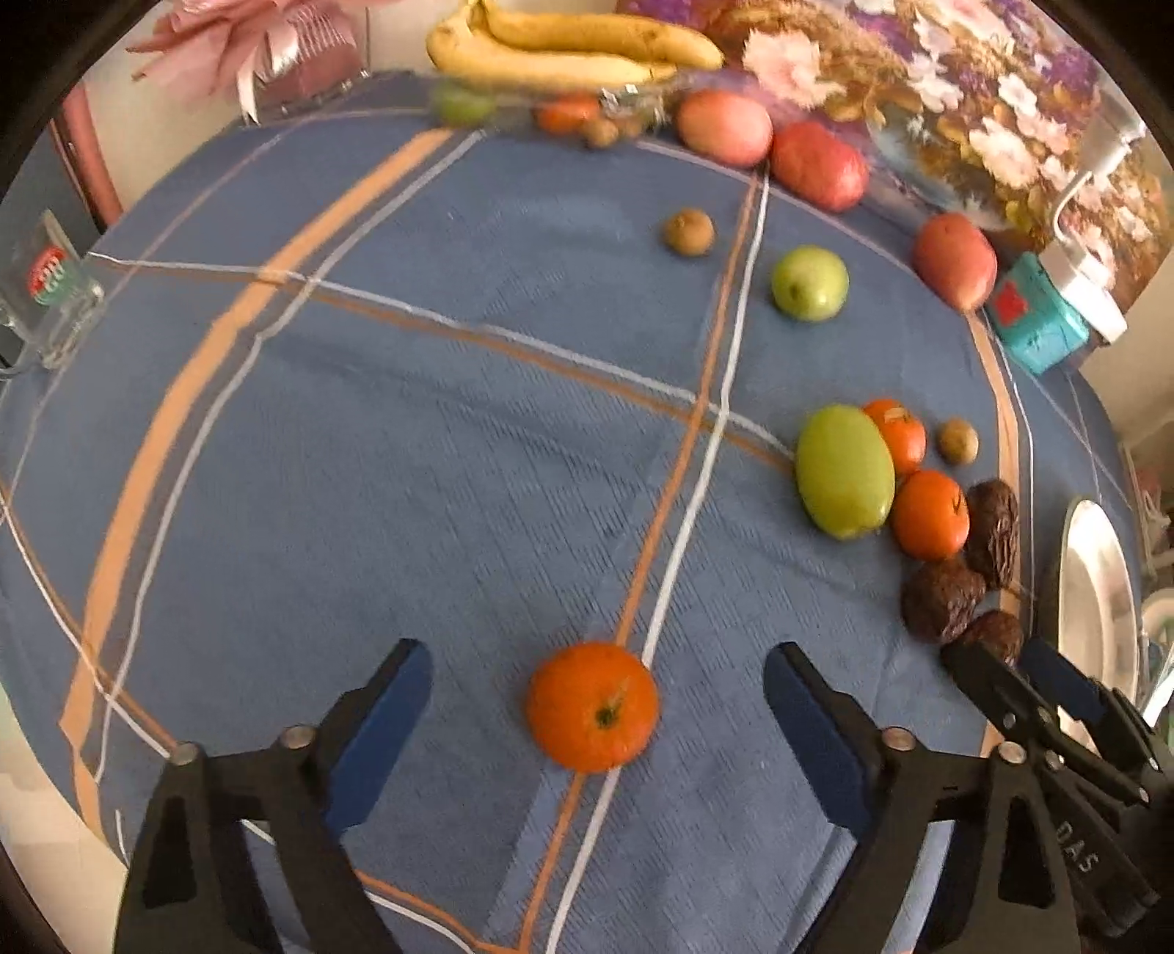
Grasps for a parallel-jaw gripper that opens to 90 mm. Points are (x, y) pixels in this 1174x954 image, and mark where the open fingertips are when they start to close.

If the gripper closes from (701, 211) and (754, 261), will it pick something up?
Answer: No

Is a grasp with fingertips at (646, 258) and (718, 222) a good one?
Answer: Yes

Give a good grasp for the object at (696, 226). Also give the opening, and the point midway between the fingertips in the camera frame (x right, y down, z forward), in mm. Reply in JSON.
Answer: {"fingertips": [[643, 224], [729, 255]], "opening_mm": 47, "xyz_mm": [48, -143, 199]}

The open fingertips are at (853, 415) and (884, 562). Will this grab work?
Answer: No

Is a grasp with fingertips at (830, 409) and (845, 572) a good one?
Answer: Yes

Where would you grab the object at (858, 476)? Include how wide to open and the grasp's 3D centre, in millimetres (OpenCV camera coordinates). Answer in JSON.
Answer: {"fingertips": [[801, 401], [856, 569]], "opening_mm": 72, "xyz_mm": [93, -13, 160]}

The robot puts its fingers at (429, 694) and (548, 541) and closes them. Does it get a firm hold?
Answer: No

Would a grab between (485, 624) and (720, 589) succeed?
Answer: No

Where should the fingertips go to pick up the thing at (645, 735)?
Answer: [[522, 776], [650, 629]]

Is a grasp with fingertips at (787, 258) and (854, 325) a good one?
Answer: Yes

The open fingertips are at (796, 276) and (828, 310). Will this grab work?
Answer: No

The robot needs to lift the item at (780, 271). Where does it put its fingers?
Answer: [[756, 261], [849, 329]]

